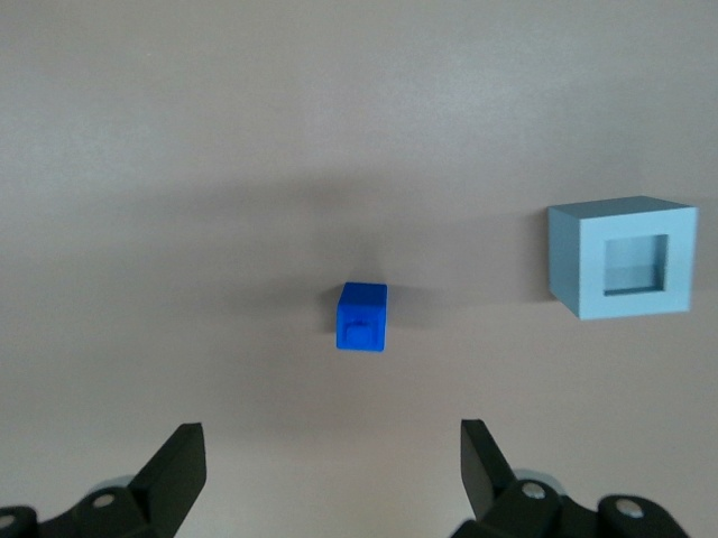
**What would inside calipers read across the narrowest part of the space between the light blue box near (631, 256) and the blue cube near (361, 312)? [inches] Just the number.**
6.3

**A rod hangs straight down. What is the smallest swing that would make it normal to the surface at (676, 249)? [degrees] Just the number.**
2

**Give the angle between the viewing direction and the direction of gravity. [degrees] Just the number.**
17

